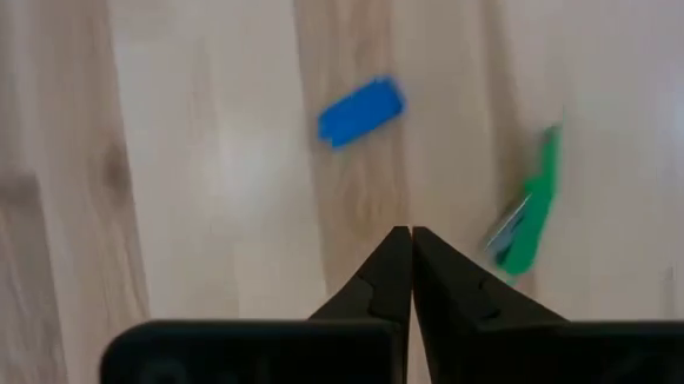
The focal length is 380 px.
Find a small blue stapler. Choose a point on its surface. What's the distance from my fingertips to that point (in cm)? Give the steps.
Where the fingertips would meet: at (412, 242), depth ≈ 11.0 cm
Small blue stapler: at (360, 111), depth ≈ 16.4 cm
Forward = object depth − fingertip depth = 16.4 − 11.0 = 5.4 cm
Right of the fingertips ≈ -1.7 cm
Down from the fingertips ≈ -4.7 cm
Total distance = √(forward² + right² + down²) = √(5.4² + (-1.7)² + (-4.7)²) = 7.4 cm
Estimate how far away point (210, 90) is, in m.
0.18
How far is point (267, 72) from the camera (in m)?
0.18
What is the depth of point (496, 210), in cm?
19.2
